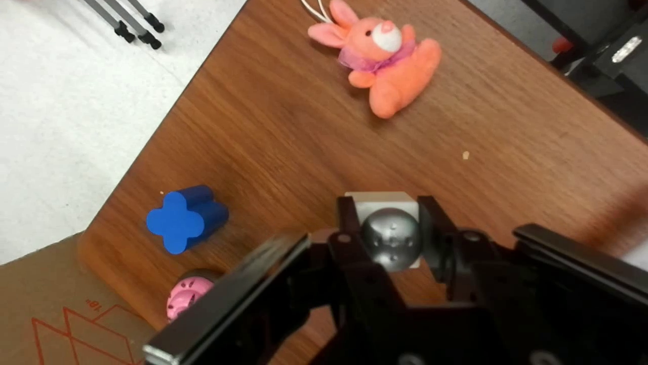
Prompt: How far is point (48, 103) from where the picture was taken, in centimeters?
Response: 119.1cm.

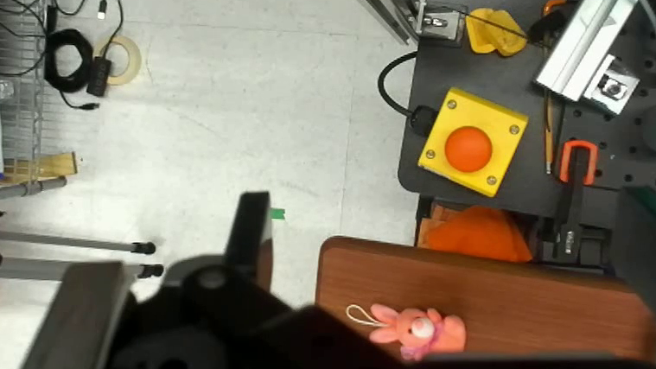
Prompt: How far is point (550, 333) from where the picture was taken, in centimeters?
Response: 56.6cm.

